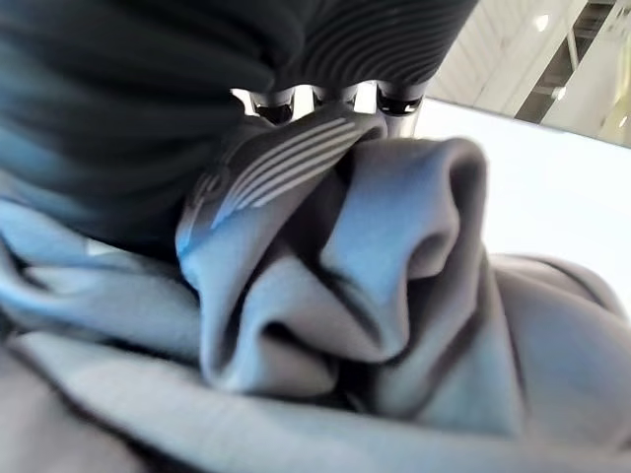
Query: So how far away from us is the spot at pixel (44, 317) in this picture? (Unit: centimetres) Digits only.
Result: 6.9
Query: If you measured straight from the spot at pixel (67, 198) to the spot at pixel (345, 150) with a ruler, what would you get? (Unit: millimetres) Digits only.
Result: 59
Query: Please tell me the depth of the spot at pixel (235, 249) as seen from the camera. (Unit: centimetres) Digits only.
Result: 6.3
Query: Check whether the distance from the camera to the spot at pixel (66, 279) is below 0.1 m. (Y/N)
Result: Y
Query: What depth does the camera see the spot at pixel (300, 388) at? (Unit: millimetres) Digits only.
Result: 65
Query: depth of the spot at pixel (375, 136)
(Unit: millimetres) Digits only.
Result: 73
